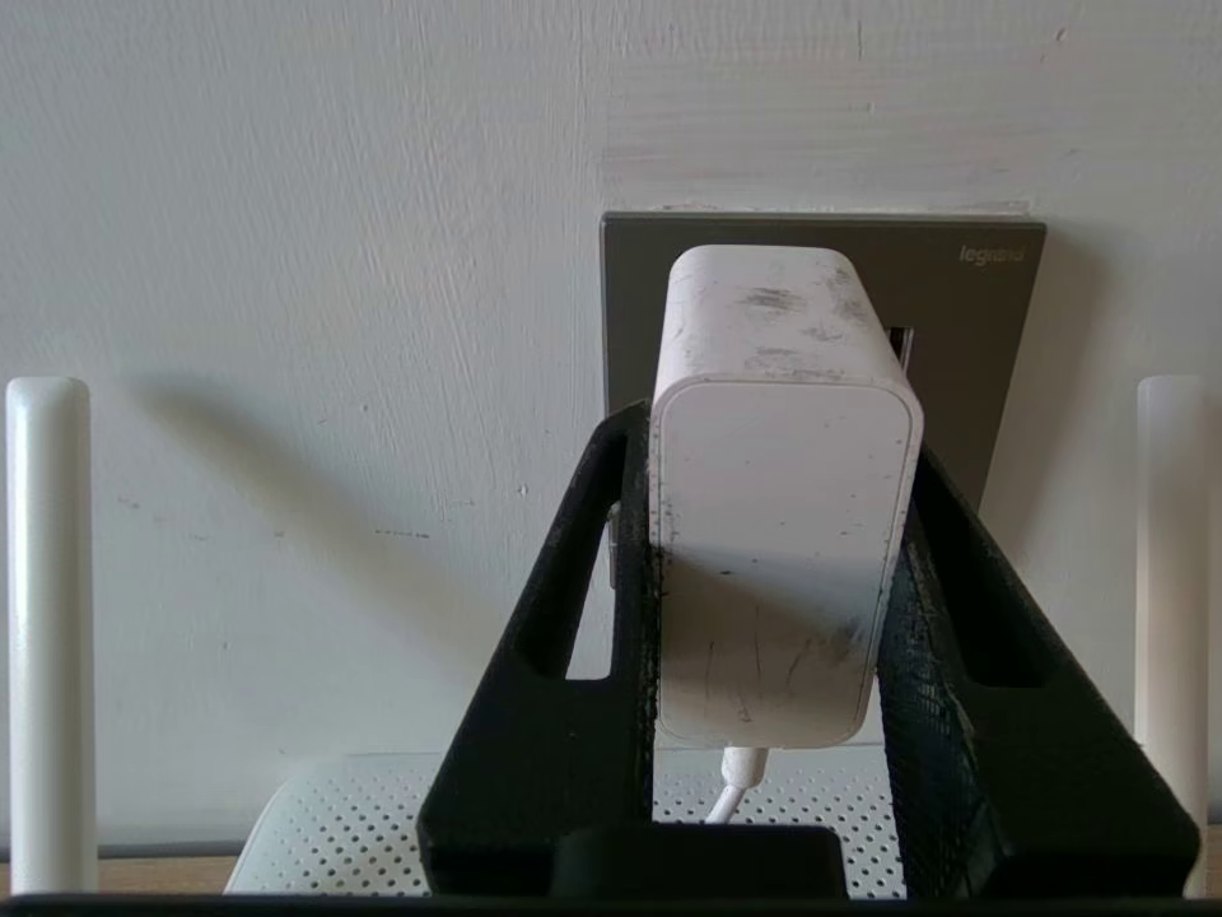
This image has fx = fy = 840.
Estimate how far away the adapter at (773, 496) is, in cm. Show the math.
Physical size ≈ 3.0 cm
Opposite edges: (651, 491), (908, 503)
Apparent size = √((908 − 651)² + (503 − 491)²) = 257 px
Depth = focal length × physical size / apparent size = 840 × 3.0 / 257 = 9.8 cm
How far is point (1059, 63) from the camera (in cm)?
15.7
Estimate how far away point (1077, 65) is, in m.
0.158
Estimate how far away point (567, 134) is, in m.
0.162
